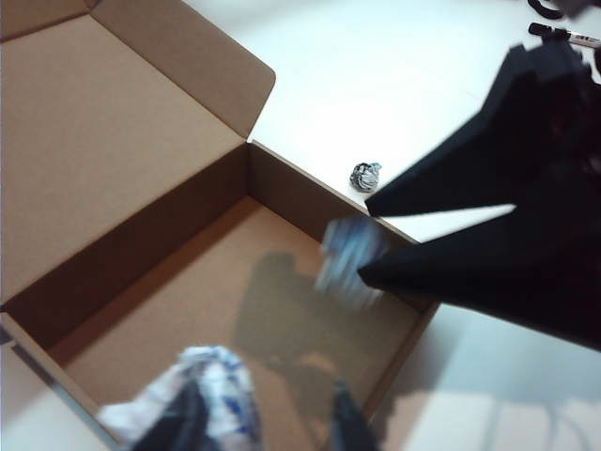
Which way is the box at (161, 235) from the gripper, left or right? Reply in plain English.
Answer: The box? left.
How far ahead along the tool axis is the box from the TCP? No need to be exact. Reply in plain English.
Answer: Around 203 mm forward.
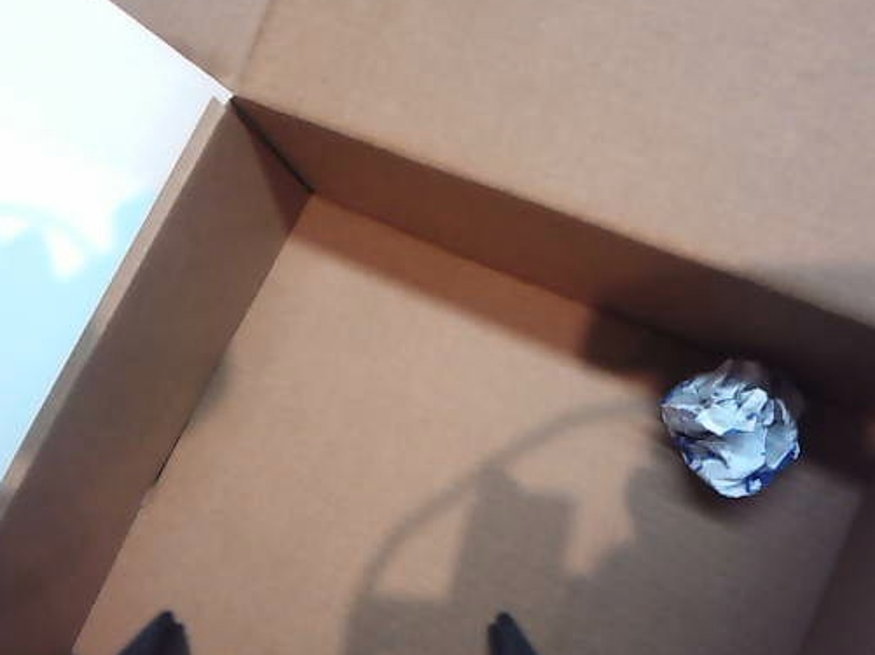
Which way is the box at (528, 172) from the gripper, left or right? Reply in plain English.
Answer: The box? right.
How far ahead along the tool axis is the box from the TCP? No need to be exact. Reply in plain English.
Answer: Around 126 mm forward.
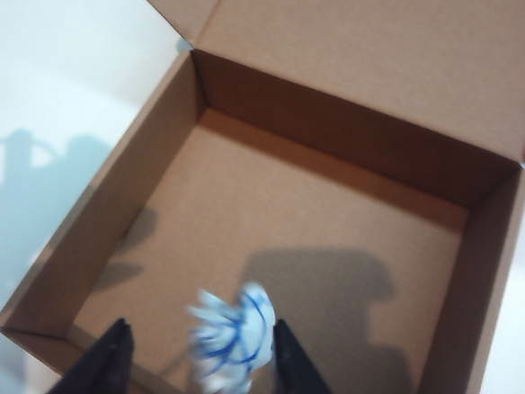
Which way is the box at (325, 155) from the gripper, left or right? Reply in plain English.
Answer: The box? right.
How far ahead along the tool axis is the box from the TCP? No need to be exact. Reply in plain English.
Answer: Around 189 mm forward.
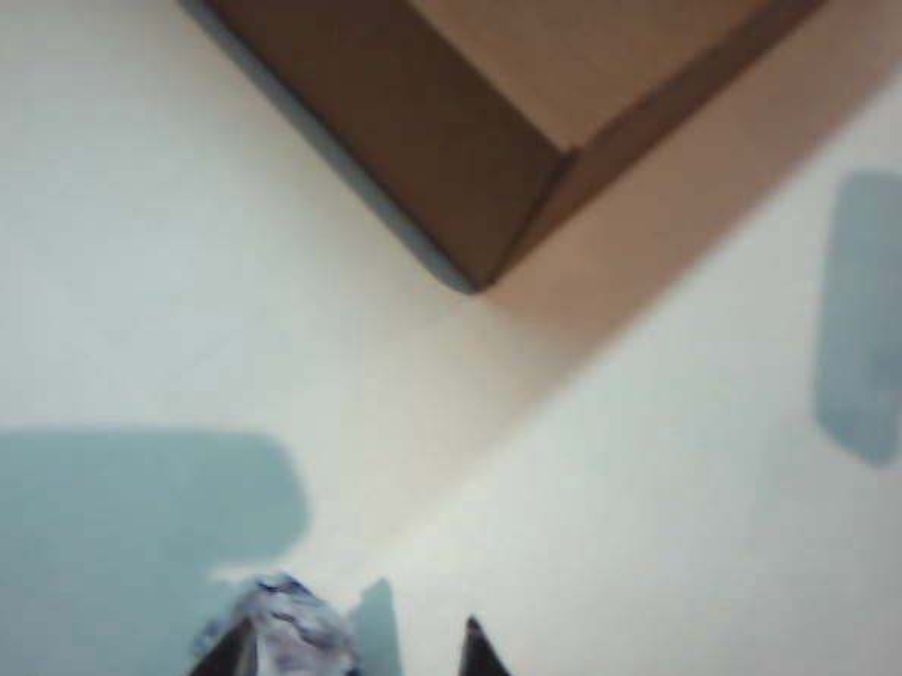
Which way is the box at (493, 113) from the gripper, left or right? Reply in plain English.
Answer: The box? right.
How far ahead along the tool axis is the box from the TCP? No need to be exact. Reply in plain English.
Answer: Around 58 mm forward.
